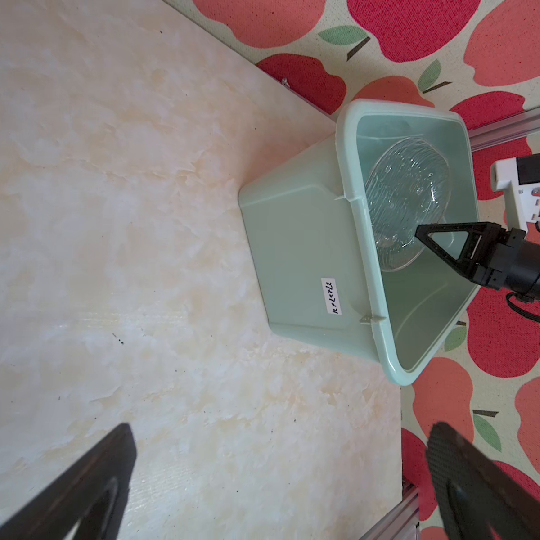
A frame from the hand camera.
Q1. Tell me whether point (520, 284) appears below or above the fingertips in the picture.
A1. Above

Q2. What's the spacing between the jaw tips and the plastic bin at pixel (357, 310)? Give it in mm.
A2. 214 millimetres

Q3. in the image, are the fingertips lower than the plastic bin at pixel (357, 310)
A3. Yep

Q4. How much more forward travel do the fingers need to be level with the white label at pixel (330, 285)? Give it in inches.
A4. 8.3 inches

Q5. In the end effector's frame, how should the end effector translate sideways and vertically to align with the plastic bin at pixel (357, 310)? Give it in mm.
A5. Right 75 millimetres / down 82 millimetres

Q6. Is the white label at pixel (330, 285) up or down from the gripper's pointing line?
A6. Down

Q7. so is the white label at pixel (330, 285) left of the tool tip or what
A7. Nope

